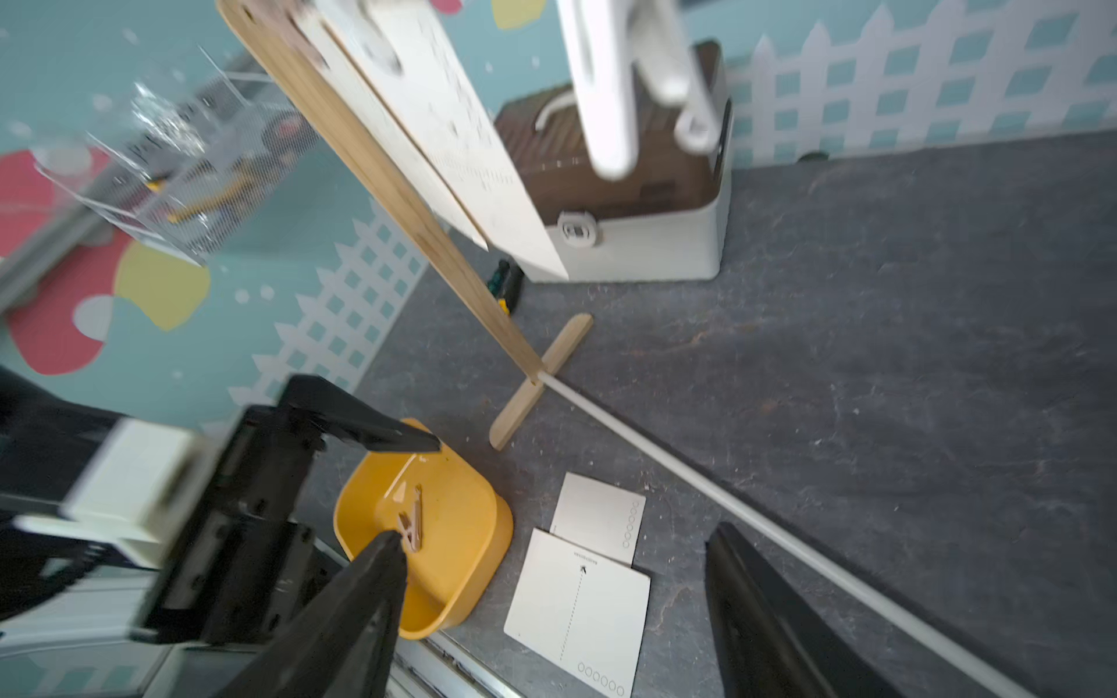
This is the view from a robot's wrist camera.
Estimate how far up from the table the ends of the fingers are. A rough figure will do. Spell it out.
Fourteen inches.

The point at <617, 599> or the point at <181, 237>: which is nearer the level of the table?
The point at <617, 599>.

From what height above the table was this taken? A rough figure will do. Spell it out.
Eighteen inches.

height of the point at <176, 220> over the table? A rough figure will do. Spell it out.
Fourteen inches.

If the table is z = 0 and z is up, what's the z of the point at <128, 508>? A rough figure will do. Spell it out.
Fifteen inches.

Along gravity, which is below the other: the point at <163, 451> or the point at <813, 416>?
The point at <813, 416>.

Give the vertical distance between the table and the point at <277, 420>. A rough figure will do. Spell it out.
Thirteen inches.

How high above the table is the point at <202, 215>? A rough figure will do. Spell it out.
Fourteen inches.

